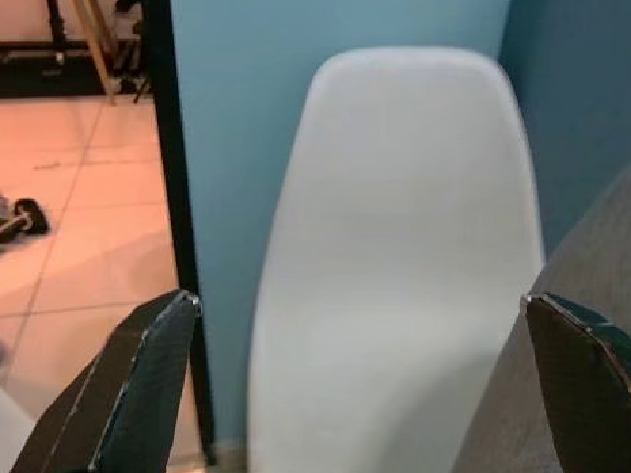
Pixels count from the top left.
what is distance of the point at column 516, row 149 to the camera 64.6 centimeters.
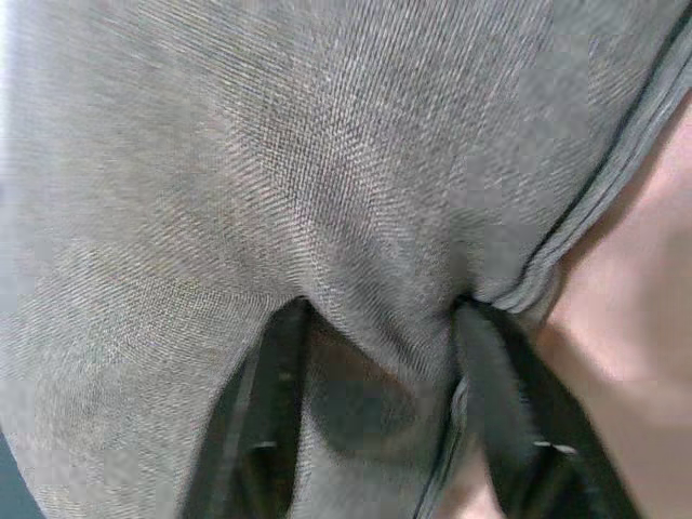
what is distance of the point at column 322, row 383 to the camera 10.3 centimeters.
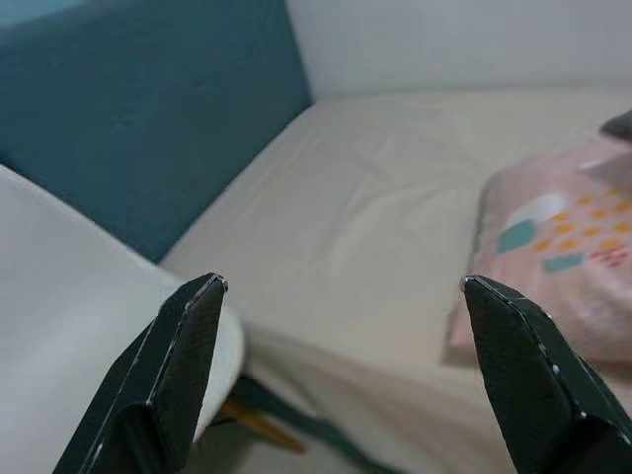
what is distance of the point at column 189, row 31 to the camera 82.2 centimeters.
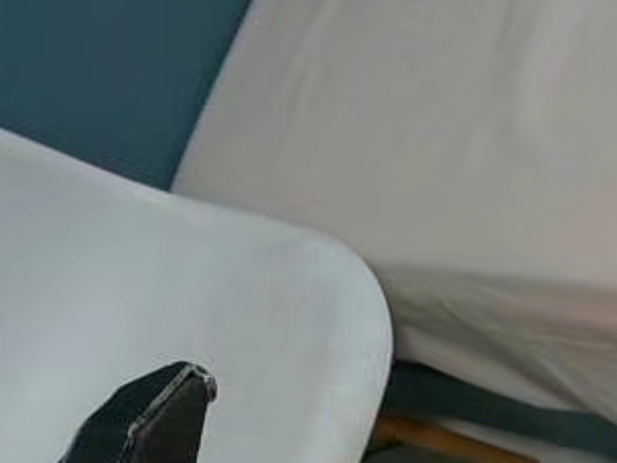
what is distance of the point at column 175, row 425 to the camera 9.8 centimeters.
